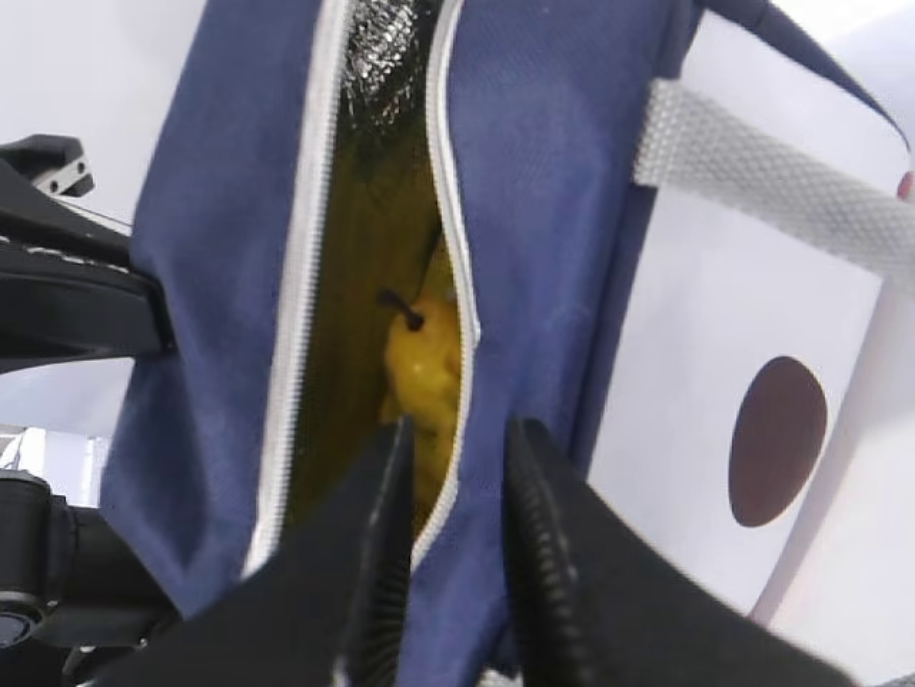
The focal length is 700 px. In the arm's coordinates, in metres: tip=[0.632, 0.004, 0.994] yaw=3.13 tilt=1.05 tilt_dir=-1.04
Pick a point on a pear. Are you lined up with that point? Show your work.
Pear: at (426, 358)
Where the gripper would land if lowered vertically: (694, 519)
Offset right in the image: about -0.053 m
Offset up in the image: about 0.046 m
Image right, in the arm's axes = (cos(yaw), sin(yaw)) = (cos(3.13), sin(3.13)) = (-1.000, 0.012)
Image up, in the arm's axes = (-sin(yaw), cos(yaw)) = (-0.012, -1.000)
Move = offset right * image right + offset up * image up = -0.053 * (-1.000, 0.012) + 0.046 * (-0.012, -1.000) = (0.052, -0.047) m
Goal = tip + move = (0.632, 0.004) + (0.052, -0.047) = (0.684, -0.043) m
Distance to move = sqrt(0.052^2 + (-0.047)^2) = 0.070 m
Lined up (within 0.02 m)? 0.070 >= 0.02, so no
